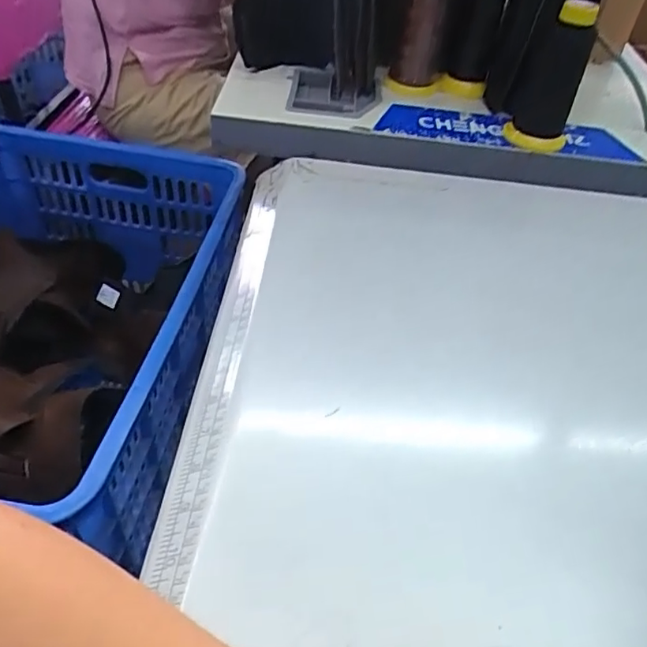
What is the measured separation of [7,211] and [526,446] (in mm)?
1183

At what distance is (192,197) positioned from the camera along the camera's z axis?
0.87 m

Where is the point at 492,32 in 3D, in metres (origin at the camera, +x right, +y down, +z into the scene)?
(0.182, -0.311, 0.649)

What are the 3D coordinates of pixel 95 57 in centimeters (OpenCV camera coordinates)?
(-35.5, -41.1, 93.1)

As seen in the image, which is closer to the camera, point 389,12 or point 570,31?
point 570,31

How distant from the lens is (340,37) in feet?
2.06

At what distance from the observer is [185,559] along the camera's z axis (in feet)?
0.93

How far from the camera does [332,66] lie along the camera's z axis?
66.6 cm

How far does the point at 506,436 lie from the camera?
4.392ft

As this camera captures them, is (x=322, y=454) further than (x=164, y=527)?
Yes

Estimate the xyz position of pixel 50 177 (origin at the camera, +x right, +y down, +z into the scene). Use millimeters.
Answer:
(-408, -215, 874)

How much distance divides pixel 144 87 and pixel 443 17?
0.52 m

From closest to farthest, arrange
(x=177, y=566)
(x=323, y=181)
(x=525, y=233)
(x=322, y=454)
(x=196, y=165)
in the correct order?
(x=177, y=566) → (x=323, y=181) → (x=525, y=233) → (x=196, y=165) → (x=322, y=454)

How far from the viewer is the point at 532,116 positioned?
0.59 meters

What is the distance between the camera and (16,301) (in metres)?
0.82

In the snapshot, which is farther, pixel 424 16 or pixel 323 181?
pixel 424 16

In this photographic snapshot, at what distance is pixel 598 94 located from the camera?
2.566 feet

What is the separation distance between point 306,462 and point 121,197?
29.99 inches

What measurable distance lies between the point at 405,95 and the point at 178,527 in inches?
20.78

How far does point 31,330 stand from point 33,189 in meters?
0.22

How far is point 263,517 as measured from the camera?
1348 millimetres

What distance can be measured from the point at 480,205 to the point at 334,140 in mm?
164

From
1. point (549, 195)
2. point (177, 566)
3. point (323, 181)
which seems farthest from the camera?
point (549, 195)
